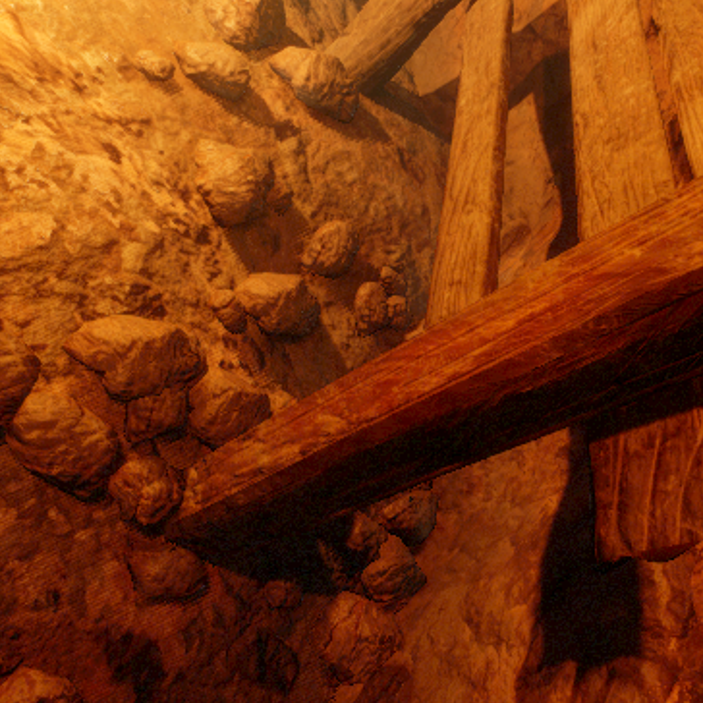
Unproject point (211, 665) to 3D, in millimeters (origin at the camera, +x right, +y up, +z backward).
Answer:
(-391, -911, -1853)

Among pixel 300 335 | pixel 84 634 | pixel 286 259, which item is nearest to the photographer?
pixel 84 634

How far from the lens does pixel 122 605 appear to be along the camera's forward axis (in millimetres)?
1725

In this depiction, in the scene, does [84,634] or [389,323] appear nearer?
[84,634]

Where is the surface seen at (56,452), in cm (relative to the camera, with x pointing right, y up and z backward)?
(-71, -25, -163)

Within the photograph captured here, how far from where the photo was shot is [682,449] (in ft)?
3.08

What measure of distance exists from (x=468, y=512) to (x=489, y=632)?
2.31 feet

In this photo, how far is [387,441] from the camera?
49.7 inches

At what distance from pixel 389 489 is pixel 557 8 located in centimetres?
319

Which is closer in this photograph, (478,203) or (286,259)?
(478,203)

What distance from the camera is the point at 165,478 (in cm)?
180

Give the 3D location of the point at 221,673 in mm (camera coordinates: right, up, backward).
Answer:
(-368, -945, -1872)

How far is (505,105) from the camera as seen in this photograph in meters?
2.21

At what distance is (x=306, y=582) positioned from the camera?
2.17 m

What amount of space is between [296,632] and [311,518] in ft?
2.33

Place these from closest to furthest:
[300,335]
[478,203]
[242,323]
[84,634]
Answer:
[84,634] → [478,203] → [242,323] → [300,335]

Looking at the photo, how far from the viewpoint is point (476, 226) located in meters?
1.83

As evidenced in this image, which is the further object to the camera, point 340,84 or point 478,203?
point 340,84

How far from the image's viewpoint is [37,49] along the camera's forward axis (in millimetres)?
2374

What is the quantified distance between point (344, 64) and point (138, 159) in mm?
1487

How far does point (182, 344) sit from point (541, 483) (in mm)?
1318

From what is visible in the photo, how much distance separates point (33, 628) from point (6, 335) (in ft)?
2.34

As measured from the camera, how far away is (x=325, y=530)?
233 centimetres
